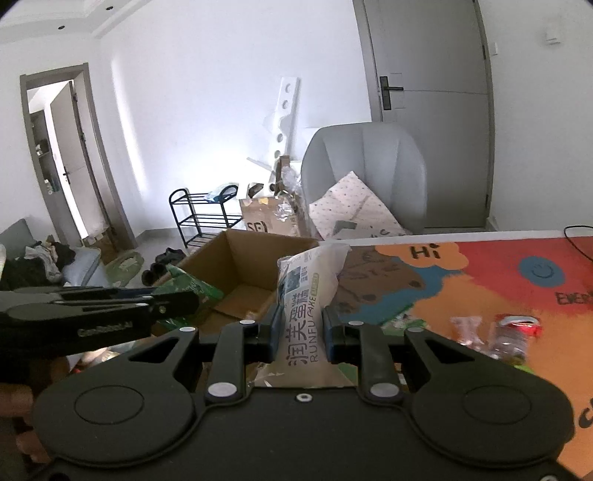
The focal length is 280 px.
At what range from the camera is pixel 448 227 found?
1.90 metres

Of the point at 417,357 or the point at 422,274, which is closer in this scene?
the point at 417,357

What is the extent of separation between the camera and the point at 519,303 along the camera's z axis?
0.29 metres

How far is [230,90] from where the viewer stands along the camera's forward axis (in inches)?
68.25

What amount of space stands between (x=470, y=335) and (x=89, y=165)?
3102 millimetres

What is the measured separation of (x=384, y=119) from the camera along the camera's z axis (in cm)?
163.5

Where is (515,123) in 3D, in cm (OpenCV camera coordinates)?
(122.0, -70.0, 113.8)

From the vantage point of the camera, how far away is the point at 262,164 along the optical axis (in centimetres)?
171.9

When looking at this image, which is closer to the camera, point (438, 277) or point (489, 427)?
point (489, 427)

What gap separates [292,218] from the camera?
179.2 centimetres

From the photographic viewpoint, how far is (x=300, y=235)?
6.157 ft

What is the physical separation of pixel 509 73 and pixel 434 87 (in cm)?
53.6

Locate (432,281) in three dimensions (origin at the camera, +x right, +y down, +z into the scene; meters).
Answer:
(0.191, 0.055, 0.381)

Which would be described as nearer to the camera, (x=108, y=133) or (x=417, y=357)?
(x=417, y=357)

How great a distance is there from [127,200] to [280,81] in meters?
1.89

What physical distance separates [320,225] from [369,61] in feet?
4.09

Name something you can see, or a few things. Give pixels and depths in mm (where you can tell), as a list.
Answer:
- colourful mat (481,281): 354 mm
- white cake bag (305,292): 133 mm
- green bag (193,289)

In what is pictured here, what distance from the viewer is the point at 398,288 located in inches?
15.00
